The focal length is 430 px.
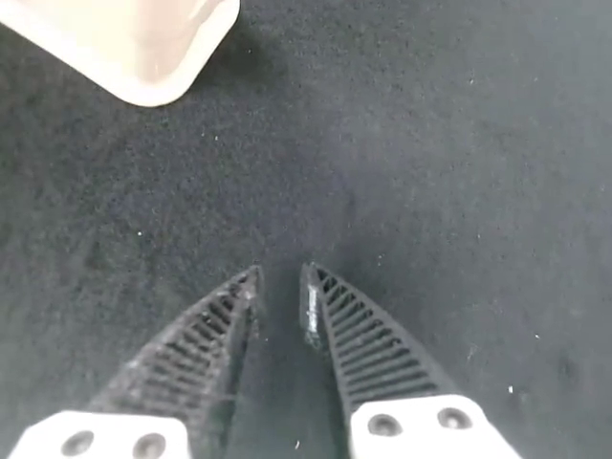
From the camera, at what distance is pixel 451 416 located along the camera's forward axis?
7.9 cm

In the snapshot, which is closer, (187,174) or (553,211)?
(187,174)

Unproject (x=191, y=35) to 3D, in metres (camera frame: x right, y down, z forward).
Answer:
(-0.044, -0.076, 0.177)

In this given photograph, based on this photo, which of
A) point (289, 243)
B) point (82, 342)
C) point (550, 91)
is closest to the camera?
point (82, 342)

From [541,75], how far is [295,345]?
218mm

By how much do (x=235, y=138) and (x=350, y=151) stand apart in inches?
2.12

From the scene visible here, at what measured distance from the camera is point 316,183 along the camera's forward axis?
190 mm

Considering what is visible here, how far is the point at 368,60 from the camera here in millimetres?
213

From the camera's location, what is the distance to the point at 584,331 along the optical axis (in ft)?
0.771

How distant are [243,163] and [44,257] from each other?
0.079m

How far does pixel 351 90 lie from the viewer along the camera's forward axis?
206mm

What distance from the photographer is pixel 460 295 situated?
0.684 feet

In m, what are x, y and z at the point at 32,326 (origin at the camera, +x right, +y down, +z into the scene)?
(-0.087, 0.034, 0.141)

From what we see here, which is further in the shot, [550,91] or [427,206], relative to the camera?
[550,91]

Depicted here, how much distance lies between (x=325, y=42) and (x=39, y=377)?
6.98 inches

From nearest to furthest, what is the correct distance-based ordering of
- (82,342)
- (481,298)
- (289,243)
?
(82,342), (289,243), (481,298)

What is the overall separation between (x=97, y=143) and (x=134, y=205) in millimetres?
26

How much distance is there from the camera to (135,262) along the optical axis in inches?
6.14

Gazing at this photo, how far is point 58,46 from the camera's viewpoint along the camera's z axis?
158 millimetres

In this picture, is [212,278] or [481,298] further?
[481,298]

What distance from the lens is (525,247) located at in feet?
0.754

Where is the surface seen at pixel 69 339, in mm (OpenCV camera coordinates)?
(-76, 39, 144)

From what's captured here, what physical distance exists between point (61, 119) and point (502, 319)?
0.212 m
